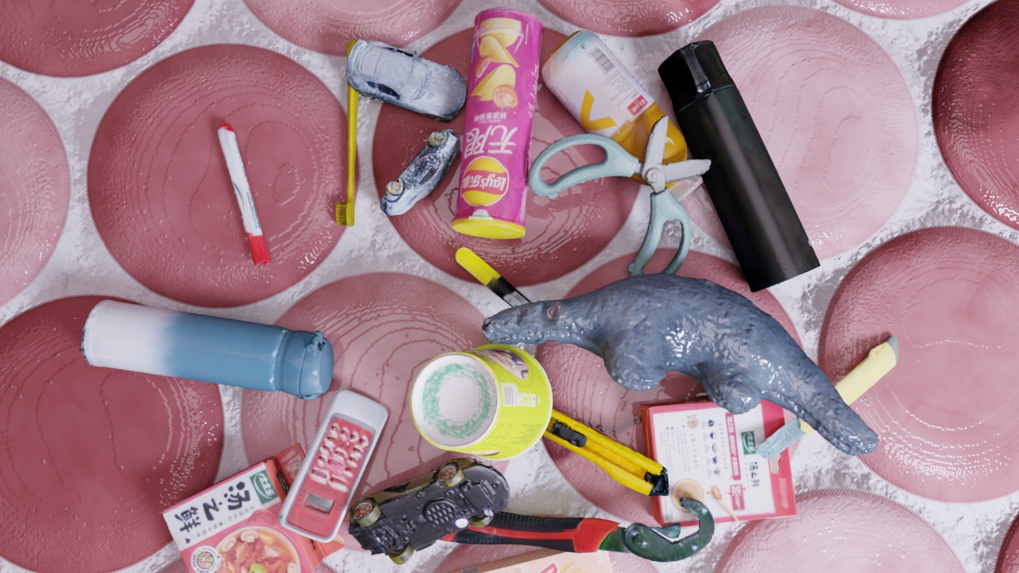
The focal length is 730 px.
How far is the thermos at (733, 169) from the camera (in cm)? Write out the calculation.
Opposite edges: (681, 47), (787, 279)
Physical span parallel to the image plane ≈ 24.5 cm
Span in the image = √((787 - 681)² + (279 - 47)²) = 255 px
Distance = focal length · physical span / span in the image = 730 · 24.5 / 255 = 70.1 cm
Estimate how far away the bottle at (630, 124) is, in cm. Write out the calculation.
Opposite edges: (559, 44), (691, 194)
Physical span parallel to the image plane ≈ 19.5 cm
Span in the image = √((691 - 559)² + (194 - 44)²) = 200 px
Distance = focal length · physical span / span in the image = 730 · 19.5 / 200 = 71.2 cm
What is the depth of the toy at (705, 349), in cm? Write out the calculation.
Opposite edges: (483, 322), (878, 437)
Physical span parallel to the image plane ≈ 37.6 cm
Span in the image = √((878 - 483)² + (437 - 322)²) = 411 px
Distance = focal length · physical span / span in the image = 730 · 37.6 / 411 = 66.8 cm
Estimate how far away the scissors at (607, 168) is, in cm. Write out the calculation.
Opposite edges: (548, 145), (684, 261)
Physical span parallel to the image plane ≈ 16.9 cm
Span in the image = √((684 - 548)² + (261 - 145)²) = 179 px
Distance = focal length · physical span / span in the image = 730 · 16.9 / 179 = 68.9 cm
